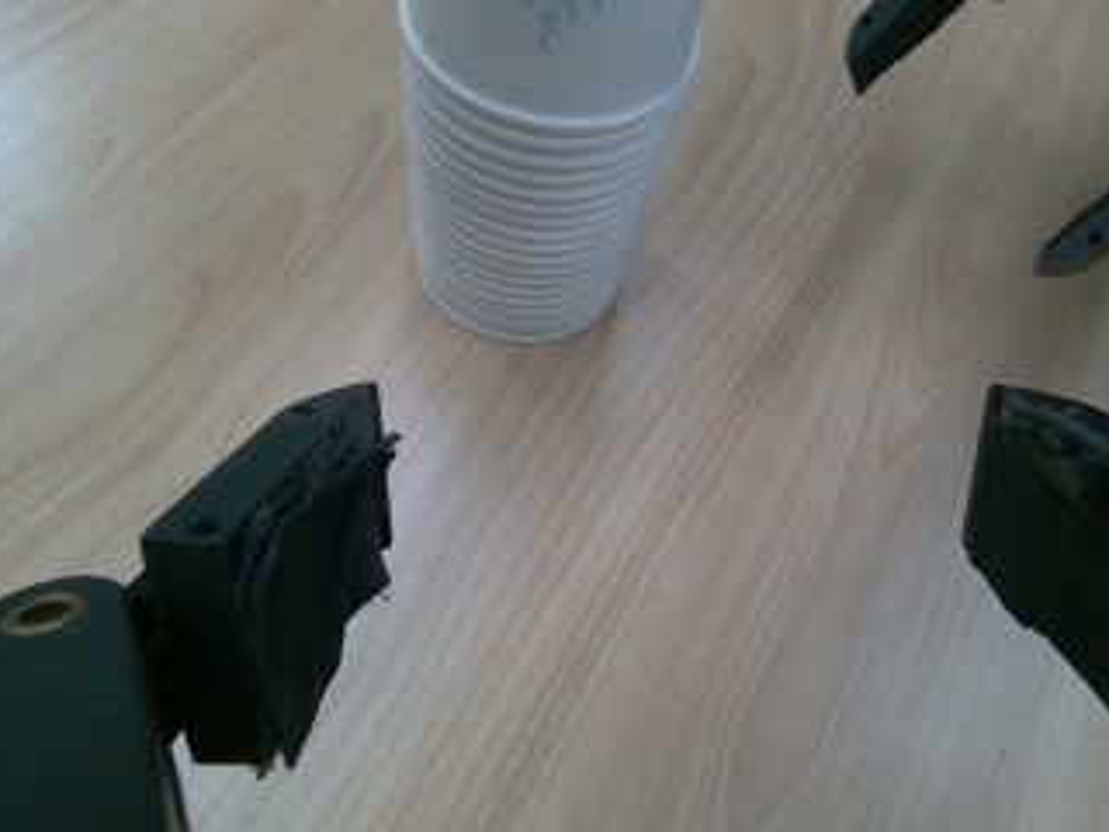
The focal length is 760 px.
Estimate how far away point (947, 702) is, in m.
0.223
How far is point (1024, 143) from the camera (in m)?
0.341
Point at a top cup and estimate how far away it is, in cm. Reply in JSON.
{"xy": [563, 60], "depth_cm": 15.6}
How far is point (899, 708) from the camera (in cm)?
22.0
